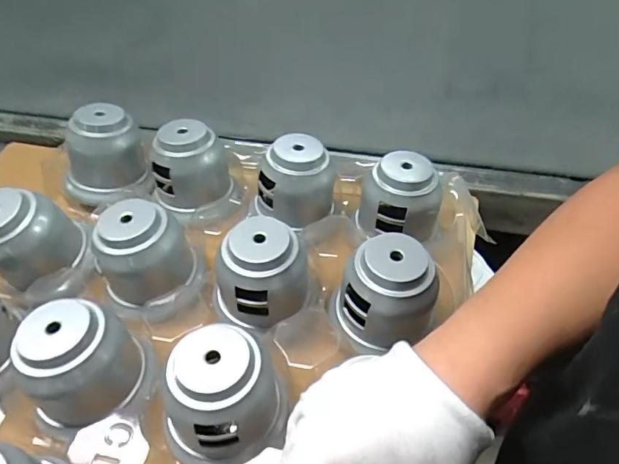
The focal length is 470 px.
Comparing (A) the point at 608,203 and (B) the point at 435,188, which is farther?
(B) the point at 435,188

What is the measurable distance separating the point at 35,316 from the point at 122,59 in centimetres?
70.9

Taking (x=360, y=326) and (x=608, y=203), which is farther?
(x=360, y=326)

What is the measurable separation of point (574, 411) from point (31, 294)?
43.1 cm

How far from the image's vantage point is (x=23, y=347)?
304mm

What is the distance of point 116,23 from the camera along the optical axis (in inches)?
31.55

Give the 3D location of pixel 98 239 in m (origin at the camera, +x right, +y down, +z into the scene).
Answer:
(-0.167, 0.006, 0.372)

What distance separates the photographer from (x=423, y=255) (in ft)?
1.134

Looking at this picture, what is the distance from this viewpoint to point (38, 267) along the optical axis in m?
0.414

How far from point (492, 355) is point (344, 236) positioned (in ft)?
0.739

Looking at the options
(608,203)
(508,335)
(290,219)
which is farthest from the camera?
(290,219)

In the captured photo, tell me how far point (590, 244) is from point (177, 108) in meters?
0.905

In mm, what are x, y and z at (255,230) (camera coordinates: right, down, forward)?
(-41, -1, 363)

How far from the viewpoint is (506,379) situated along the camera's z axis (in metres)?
0.229

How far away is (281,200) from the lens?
17.56 inches

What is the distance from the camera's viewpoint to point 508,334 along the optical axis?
0.242m

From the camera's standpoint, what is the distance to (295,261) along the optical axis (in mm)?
360

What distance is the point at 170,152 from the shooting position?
446 millimetres

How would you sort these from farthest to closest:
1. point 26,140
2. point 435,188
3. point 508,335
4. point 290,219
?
point 26,140, point 290,219, point 435,188, point 508,335

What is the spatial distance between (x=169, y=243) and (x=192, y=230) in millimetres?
81

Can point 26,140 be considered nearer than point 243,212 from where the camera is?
No

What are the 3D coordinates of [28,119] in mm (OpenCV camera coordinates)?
(-475, -191, 800)

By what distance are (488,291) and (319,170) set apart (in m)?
0.213
